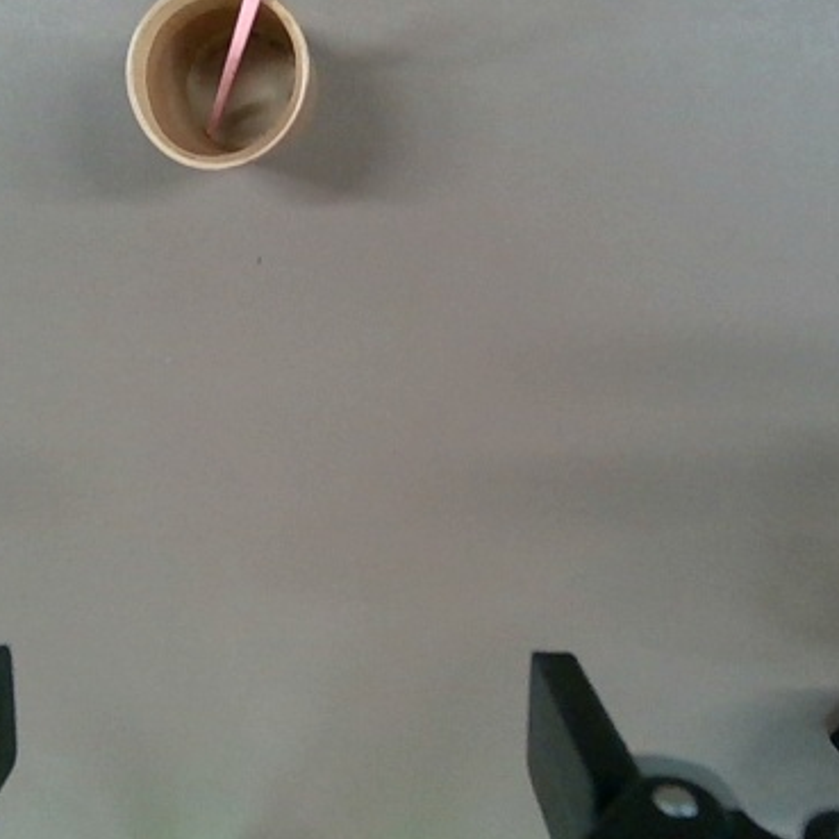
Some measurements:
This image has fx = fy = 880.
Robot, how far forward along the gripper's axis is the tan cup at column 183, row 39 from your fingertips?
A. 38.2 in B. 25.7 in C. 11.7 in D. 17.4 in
C
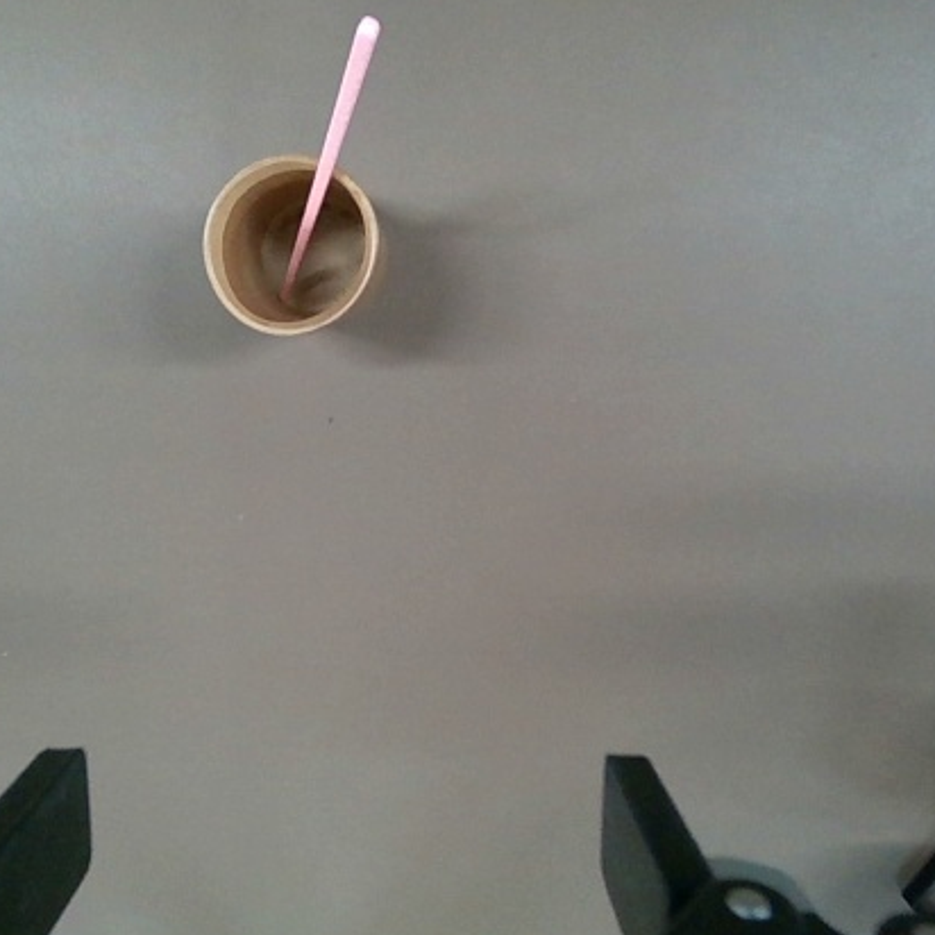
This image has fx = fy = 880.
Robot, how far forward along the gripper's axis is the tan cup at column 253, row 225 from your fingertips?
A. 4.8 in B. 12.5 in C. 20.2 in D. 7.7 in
B
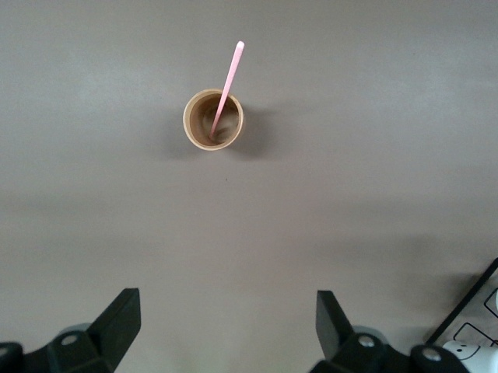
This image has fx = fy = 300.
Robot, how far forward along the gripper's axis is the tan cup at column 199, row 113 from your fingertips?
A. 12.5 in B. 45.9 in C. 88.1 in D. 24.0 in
A
